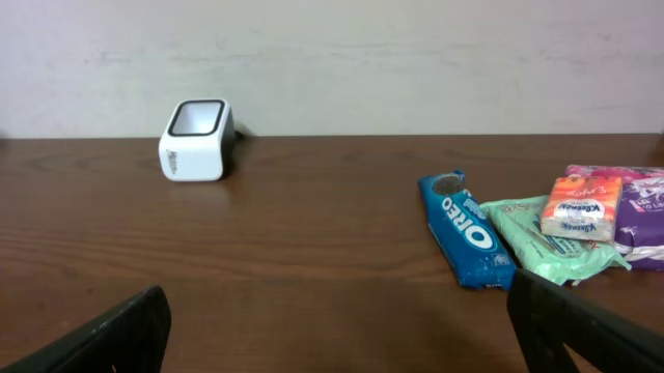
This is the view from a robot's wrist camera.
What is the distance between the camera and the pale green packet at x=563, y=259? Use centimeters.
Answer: About 29.2 centimeters from the camera.
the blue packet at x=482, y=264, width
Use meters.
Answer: About 0.053 meters across.
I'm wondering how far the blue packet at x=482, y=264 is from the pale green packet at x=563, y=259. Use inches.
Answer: 2.7 inches
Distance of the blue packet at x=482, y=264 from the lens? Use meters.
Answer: About 0.298 meters from the camera.
